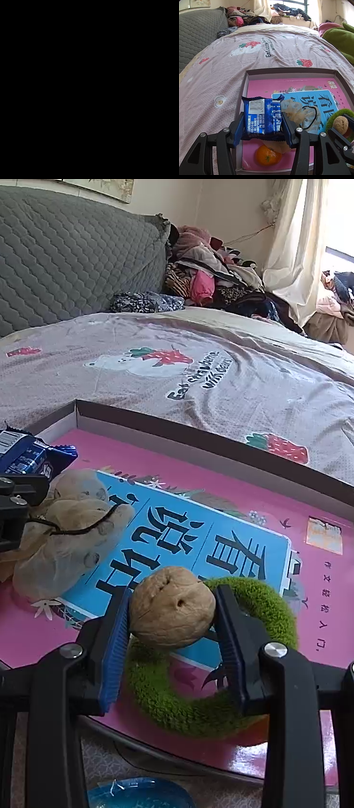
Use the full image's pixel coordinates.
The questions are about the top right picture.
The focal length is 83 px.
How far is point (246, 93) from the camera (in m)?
0.194
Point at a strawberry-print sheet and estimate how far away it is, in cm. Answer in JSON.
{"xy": [224, 60], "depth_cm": 30.3}
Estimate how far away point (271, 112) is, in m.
0.105
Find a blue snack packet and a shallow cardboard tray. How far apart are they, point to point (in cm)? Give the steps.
Blue snack packet: pixel (263, 118), depth ≈ 10.1 cm
Shallow cardboard tray: pixel (289, 70), depth ≈ 21.2 cm
Gap across the image ≈ 11.4 cm
Depth gap = 21.2 − 10.1 = 11.1 cm
Total distance = √(gap across the image² + depth gap²) = √(11.4² + 11.1²) = 15.9 cm
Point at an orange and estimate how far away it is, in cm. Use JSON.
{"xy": [268, 156], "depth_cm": 8.8}
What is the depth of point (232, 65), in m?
0.274
